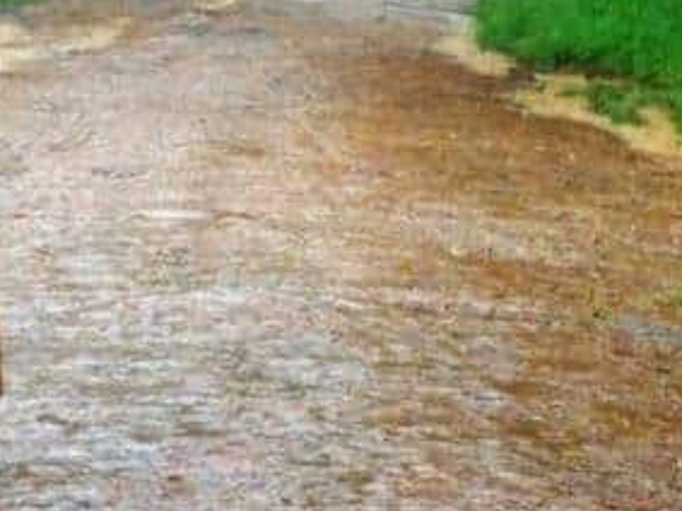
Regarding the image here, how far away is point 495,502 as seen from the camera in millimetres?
8790

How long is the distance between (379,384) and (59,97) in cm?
1150

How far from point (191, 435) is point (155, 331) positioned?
1.88m

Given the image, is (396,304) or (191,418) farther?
(396,304)

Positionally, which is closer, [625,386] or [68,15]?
[625,386]

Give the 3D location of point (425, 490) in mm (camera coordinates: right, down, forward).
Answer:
(269, 751, 8846)

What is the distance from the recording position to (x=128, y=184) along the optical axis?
52.3 feet

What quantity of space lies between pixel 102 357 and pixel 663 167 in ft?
28.6

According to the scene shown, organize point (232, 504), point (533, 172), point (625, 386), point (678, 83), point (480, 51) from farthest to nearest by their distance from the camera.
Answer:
point (480, 51) → point (678, 83) → point (533, 172) → point (625, 386) → point (232, 504)

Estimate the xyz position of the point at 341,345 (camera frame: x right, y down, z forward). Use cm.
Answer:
(0, 37, 1122)

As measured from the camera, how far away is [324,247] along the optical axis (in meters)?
13.8

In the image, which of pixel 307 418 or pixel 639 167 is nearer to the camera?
pixel 307 418

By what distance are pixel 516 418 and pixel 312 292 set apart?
2.38m

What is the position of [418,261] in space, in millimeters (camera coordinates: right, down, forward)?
(379, 30, 13646)

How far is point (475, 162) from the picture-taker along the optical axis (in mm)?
18167

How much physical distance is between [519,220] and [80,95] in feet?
23.4

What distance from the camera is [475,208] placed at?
15.9m

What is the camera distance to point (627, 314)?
12.7m

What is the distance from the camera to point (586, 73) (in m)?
26.3

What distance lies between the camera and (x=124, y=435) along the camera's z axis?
948cm

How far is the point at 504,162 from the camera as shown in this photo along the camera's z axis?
60.2 feet

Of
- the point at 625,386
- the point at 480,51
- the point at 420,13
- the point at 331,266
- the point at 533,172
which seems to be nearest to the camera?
the point at 625,386

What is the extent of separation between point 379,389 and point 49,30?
1974cm
